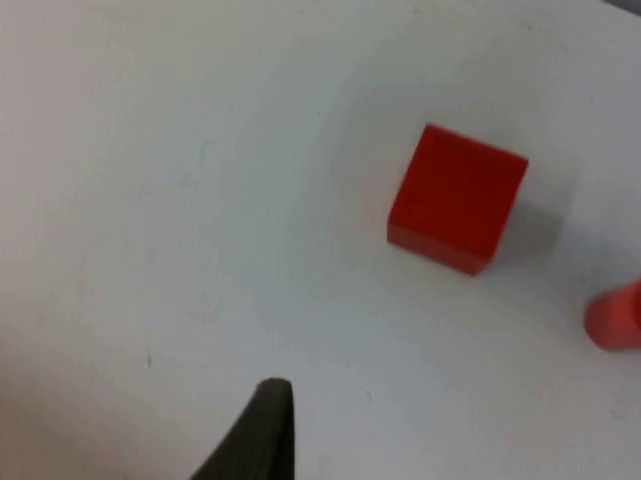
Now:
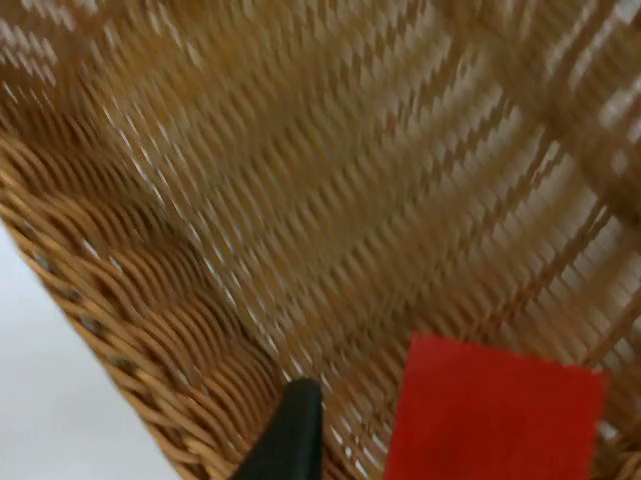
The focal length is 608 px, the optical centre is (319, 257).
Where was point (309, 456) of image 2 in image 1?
on the gripper
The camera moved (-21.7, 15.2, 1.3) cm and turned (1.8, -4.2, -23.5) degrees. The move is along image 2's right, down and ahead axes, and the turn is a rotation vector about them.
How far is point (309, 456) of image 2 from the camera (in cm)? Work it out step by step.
In image 1: it moves with the camera, so can't triangulate
Depth ~ 8.4 cm
